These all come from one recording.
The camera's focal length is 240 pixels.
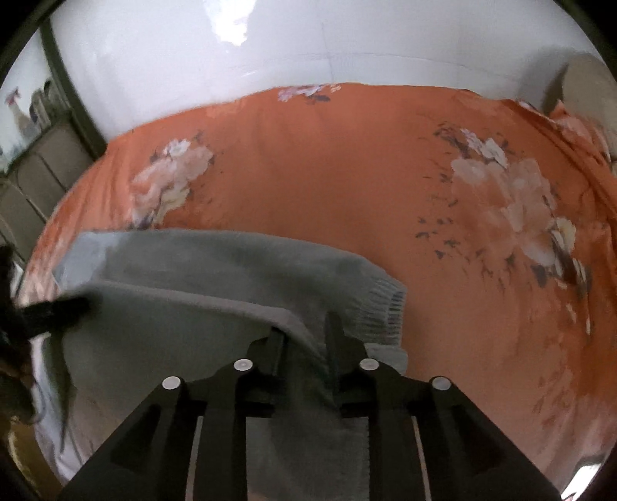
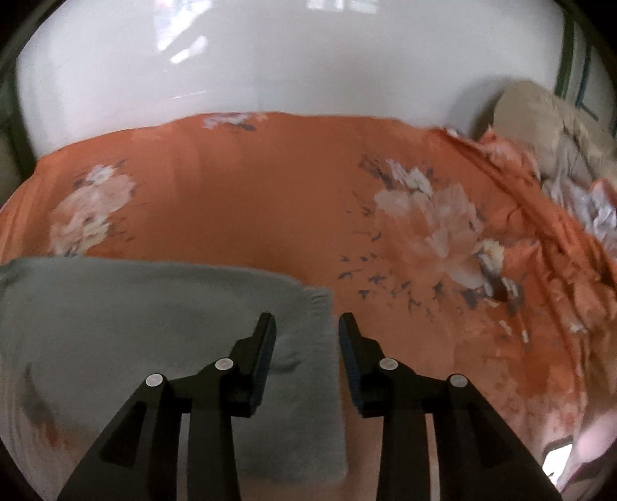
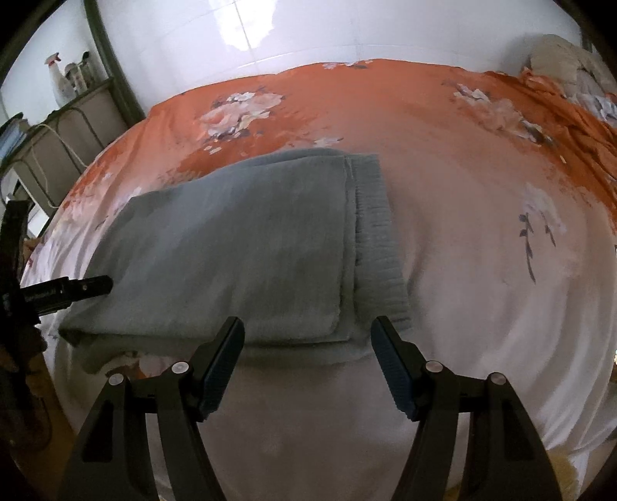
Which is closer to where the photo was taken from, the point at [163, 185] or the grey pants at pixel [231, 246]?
The grey pants at pixel [231, 246]
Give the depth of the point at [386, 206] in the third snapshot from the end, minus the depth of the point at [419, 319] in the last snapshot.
3.3 inches
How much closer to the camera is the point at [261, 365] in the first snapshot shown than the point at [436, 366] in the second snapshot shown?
2.9 inches
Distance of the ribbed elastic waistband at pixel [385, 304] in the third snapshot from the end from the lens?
Approximately 5.5 inches
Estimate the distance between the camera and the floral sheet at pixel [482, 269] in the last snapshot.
Approximately 5.2 inches
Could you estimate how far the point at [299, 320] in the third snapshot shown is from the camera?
Approximately 5.2 inches
